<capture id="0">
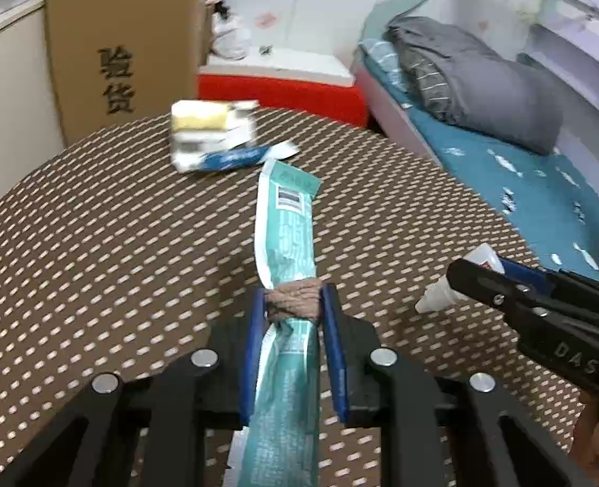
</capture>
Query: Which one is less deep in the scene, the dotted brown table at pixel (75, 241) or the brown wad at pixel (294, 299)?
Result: The brown wad.
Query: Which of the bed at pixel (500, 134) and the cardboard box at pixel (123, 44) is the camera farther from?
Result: The bed.
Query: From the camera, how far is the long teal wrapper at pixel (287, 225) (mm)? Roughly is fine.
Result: 141 millimetres.
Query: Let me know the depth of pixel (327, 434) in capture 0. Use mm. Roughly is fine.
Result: 161 millimetres.
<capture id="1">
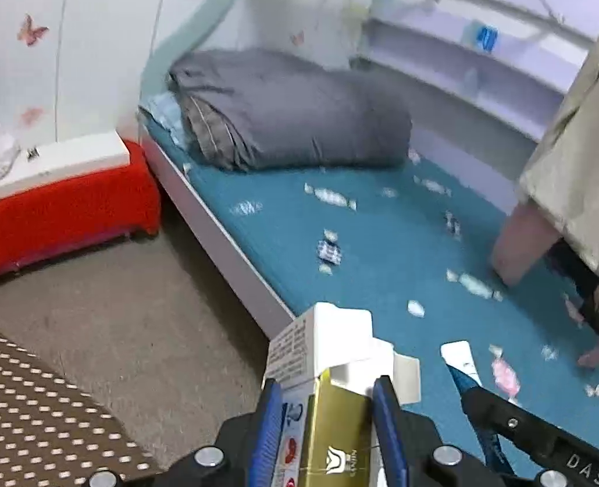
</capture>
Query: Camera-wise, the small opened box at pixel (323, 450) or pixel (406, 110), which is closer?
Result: The small opened box at pixel (323, 450).
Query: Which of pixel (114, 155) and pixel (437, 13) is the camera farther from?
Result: Pixel (437, 13).
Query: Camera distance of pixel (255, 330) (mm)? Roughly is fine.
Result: 1151 millimetres.
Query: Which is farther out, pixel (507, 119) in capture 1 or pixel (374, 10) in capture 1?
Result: Pixel (374, 10) in capture 1.
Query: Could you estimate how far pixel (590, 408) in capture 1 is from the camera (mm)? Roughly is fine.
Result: 581 millimetres.
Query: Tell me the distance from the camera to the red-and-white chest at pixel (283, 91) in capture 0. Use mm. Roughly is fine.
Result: 1242 millimetres.
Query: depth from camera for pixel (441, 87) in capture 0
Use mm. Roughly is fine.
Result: 1036 millimetres.
